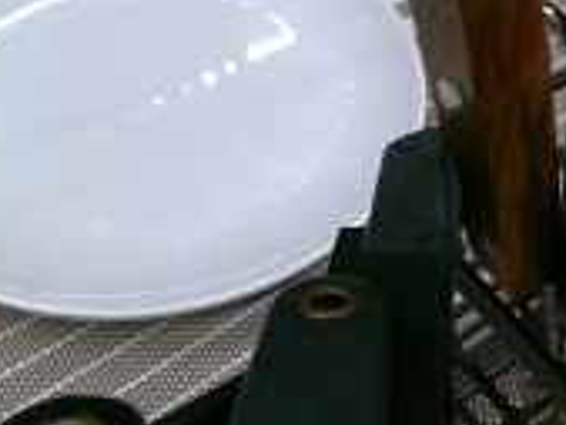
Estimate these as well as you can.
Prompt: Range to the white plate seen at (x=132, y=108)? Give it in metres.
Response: 0.301 metres.

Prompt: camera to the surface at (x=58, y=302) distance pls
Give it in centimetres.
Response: 24.0 centimetres.

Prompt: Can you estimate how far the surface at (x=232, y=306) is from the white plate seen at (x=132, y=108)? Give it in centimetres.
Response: 9.6 centimetres.

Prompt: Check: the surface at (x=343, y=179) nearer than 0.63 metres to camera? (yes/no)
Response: Yes.

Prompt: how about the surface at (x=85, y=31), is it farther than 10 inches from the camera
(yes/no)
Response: Yes.

